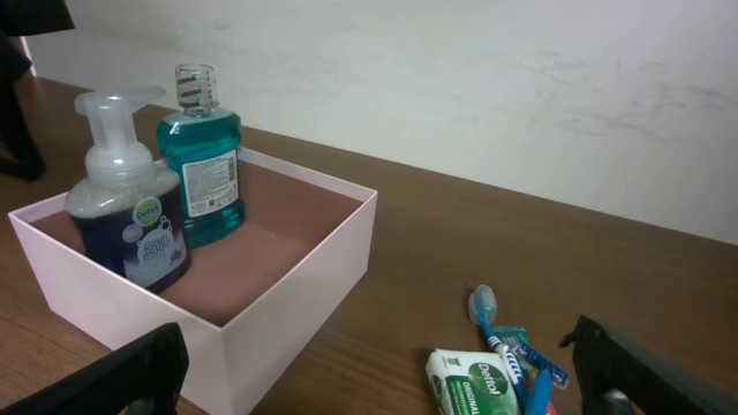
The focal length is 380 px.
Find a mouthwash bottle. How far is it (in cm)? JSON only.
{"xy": [198, 133], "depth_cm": 32.5}
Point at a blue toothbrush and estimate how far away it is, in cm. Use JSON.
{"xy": [482, 303], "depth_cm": 33.0}
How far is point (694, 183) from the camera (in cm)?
50.8
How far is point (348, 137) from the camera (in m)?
0.656
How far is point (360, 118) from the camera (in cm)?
63.1
